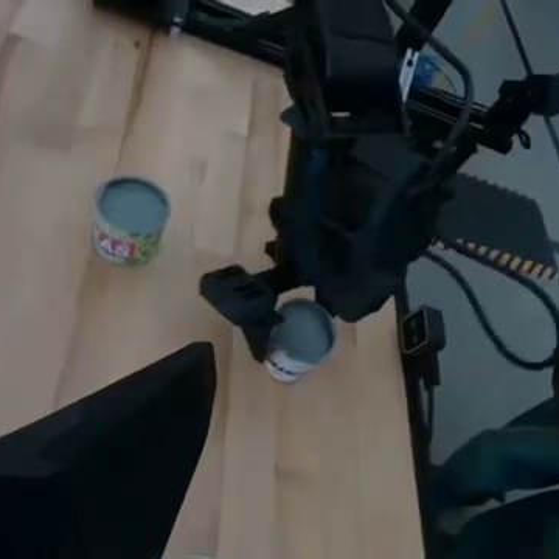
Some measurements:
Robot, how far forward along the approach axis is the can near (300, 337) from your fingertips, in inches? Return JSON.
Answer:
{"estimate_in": 12.9}
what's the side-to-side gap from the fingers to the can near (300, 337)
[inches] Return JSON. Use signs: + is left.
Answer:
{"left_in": 2.2}
